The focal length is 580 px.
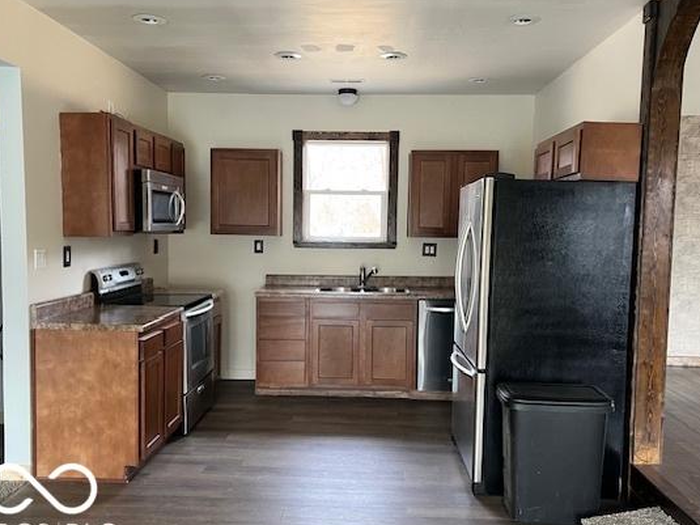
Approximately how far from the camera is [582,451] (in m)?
2.82

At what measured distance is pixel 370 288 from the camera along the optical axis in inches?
206

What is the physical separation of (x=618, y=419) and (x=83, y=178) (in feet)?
10.9

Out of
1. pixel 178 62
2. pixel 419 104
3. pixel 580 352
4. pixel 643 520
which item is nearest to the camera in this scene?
pixel 643 520

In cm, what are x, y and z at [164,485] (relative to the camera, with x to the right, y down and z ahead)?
(-102, 123, 319)

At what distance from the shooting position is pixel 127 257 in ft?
14.7

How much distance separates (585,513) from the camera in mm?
2832

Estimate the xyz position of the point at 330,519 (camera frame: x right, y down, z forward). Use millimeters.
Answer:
(-97, 1263, 2861)

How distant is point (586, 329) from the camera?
3.10 meters

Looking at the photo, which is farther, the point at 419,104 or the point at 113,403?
the point at 419,104

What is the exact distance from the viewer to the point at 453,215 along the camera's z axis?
16.5ft

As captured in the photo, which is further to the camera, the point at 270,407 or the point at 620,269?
the point at 270,407

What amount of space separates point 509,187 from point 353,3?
4.07ft

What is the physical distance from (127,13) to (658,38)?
9.01 ft

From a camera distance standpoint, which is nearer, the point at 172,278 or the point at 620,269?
the point at 620,269

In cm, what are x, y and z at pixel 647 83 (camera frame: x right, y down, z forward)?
(146, -88, 288)

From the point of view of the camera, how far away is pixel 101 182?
136 inches

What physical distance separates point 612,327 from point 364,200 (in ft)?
9.01

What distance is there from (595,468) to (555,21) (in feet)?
7.76

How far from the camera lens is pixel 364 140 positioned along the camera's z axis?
17.3ft

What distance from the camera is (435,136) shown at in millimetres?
5259

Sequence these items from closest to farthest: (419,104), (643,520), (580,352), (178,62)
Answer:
(643,520)
(580,352)
(178,62)
(419,104)

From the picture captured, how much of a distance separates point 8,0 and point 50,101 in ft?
1.86
